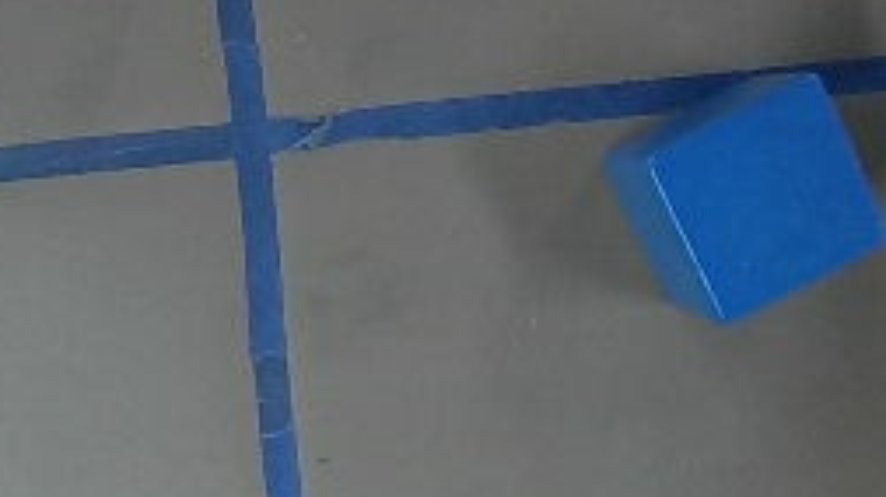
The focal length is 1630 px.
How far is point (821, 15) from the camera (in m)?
0.456
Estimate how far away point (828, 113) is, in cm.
41.1
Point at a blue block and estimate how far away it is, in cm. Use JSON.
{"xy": [747, 194], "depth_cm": 41.3}
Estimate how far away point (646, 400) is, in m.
0.475
